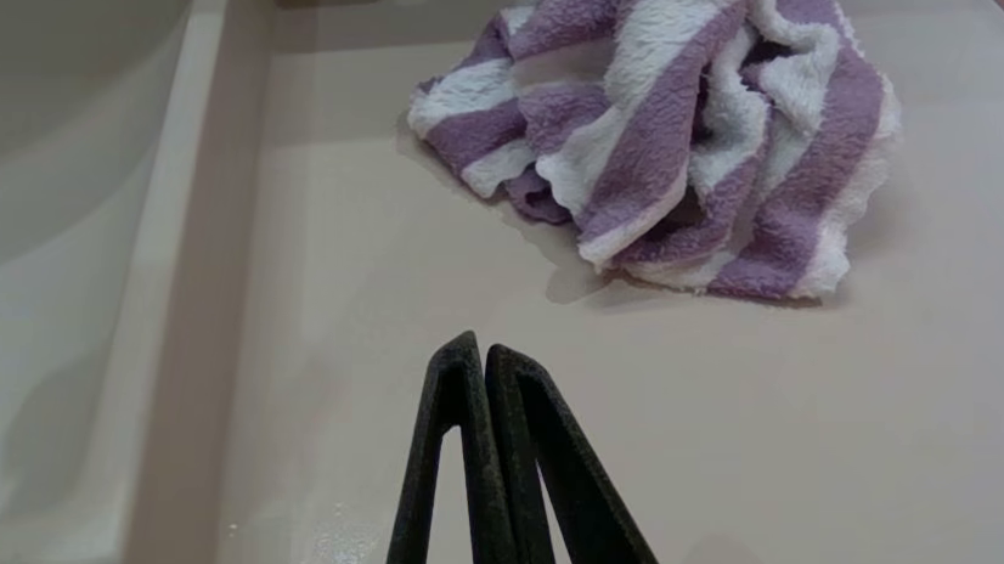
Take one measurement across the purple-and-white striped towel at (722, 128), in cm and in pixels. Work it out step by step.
Actual size ≈ 17.1 cm
Endpoints: (411, 128), (898, 128)
Size in pixels = 898 - 411 = 487 px
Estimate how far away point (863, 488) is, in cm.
22.6
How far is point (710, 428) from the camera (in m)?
0.242
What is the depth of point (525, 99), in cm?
27.5
